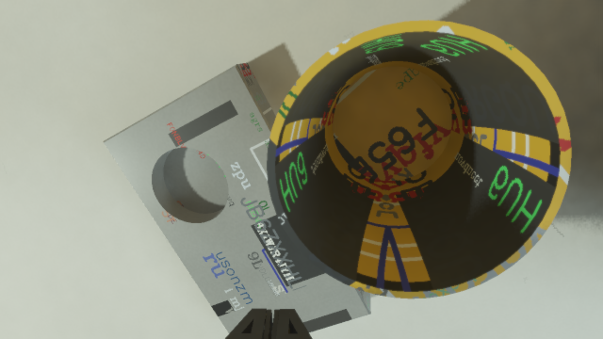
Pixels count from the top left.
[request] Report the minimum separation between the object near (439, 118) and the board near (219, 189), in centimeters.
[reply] 1.1
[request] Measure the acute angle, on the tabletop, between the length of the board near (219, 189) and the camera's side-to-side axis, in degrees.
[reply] 62
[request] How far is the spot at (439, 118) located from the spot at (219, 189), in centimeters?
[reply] 6.9
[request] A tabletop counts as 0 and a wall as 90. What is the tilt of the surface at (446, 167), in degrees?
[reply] 77
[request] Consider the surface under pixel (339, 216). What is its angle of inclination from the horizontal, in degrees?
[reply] 80
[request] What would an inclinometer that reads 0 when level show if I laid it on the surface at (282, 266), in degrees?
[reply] 0
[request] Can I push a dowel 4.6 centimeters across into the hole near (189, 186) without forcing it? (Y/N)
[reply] N
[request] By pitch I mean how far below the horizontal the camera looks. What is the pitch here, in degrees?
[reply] 69
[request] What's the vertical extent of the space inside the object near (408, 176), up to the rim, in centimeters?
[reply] 4.0
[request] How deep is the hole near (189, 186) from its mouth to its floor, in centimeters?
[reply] 0.7
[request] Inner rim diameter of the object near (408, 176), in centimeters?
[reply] 4.5
